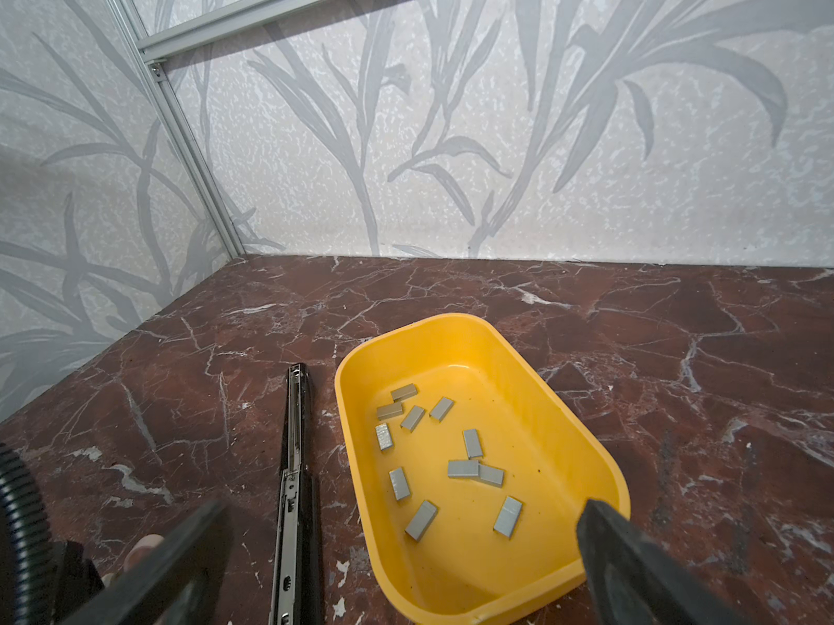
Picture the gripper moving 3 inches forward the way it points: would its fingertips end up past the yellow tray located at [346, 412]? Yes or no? No.
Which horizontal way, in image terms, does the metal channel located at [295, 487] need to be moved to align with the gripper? Right.
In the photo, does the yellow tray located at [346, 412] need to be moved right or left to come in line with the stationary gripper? Right.
